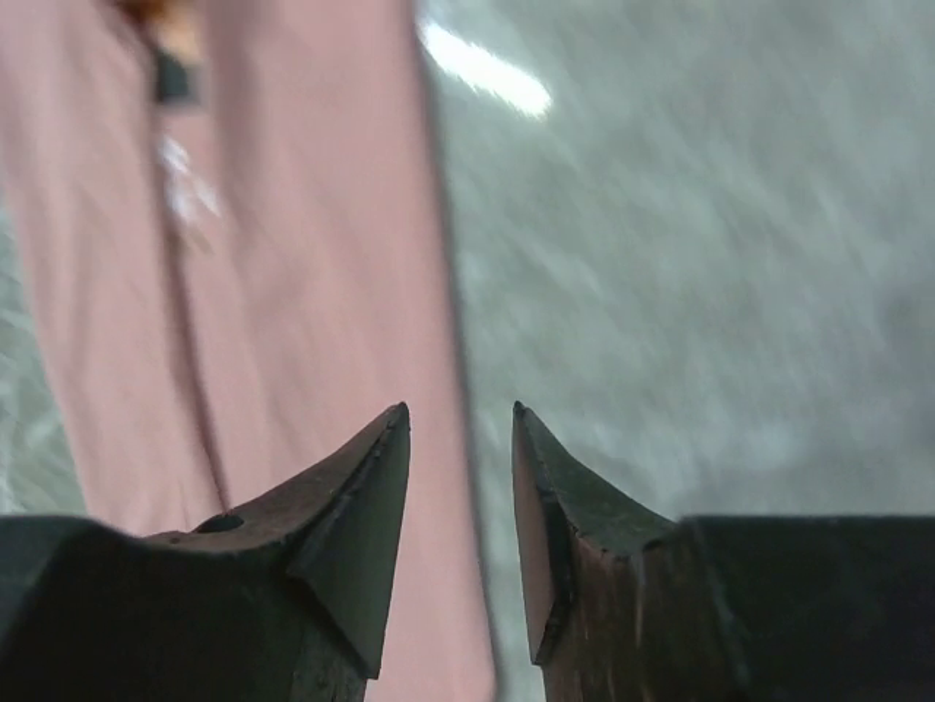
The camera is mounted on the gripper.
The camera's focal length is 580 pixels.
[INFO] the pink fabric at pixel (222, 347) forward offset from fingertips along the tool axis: 10.3 cm
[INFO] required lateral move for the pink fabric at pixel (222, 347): Left
